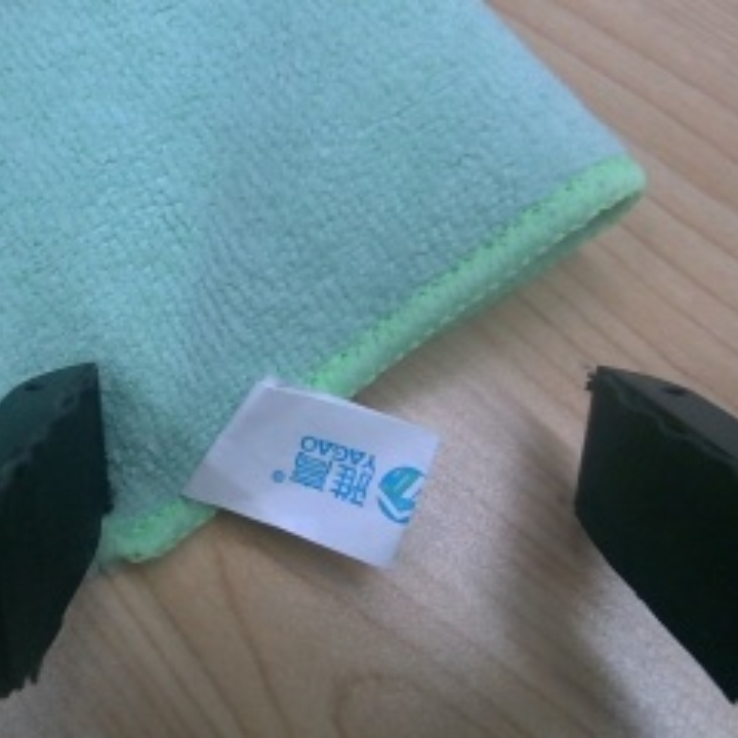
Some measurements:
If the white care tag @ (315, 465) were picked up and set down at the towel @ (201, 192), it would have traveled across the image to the left.
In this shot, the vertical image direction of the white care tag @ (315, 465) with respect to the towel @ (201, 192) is down.
